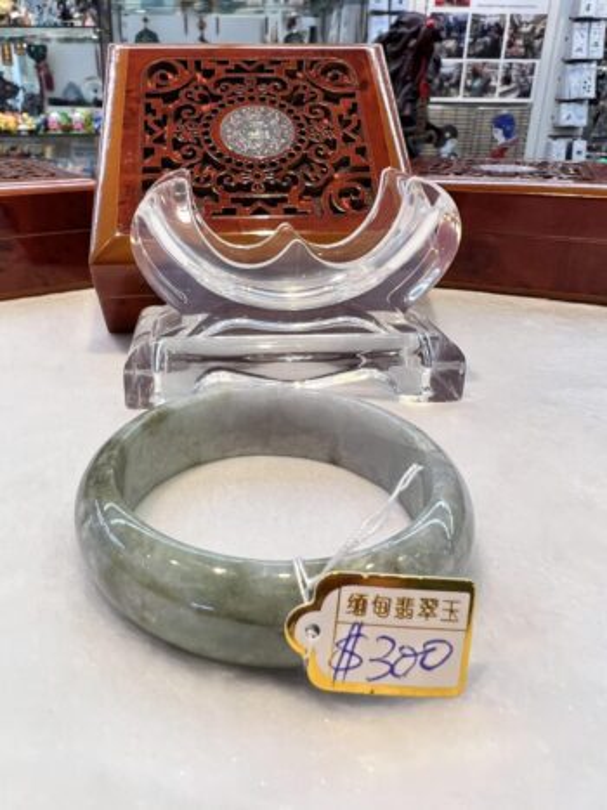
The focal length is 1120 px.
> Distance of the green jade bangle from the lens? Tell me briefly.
About 190 millimeters.
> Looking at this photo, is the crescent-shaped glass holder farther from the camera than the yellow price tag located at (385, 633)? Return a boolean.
true
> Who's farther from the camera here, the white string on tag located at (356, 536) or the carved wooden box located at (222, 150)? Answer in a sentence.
The carved wooden box is deeper.
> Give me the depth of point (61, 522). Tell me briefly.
Roughly 232 millimeters.
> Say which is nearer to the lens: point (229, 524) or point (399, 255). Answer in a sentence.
Point (229, 524) sits closer.
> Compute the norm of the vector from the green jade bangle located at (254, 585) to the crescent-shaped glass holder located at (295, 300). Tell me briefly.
Estimated: 127 millimeters.
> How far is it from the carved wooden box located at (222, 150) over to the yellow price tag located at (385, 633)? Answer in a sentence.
The distance is about 195 millimeters.
